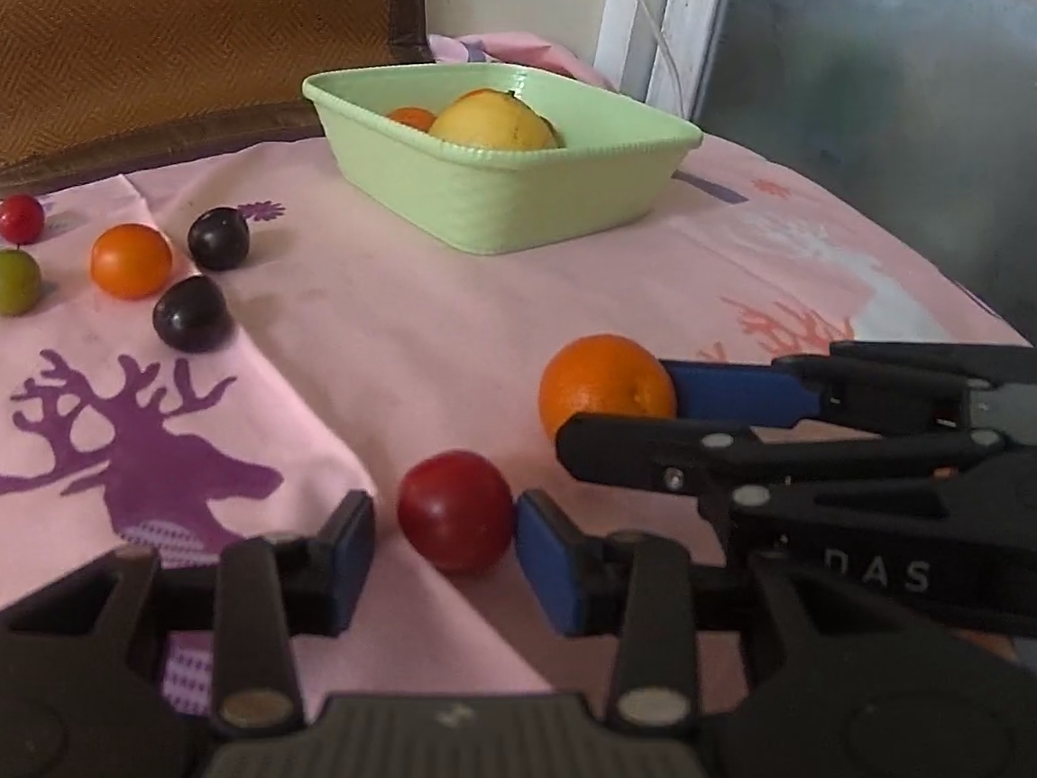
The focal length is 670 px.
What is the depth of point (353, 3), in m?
0.471
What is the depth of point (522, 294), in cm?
27.3
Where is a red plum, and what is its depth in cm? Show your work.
Location: (454, 510)
Opposite edges: (419, 461), (498, 562)
Apparent span = √((498 − 419)² + (562 − 461)²) = 128 px
Physical span ≈ 3.0 cm
Distance = focal length × physical span ÷ apparent span = 670 × 3.0 ÷ 128 = 15.7 cm
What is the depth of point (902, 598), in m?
0.092
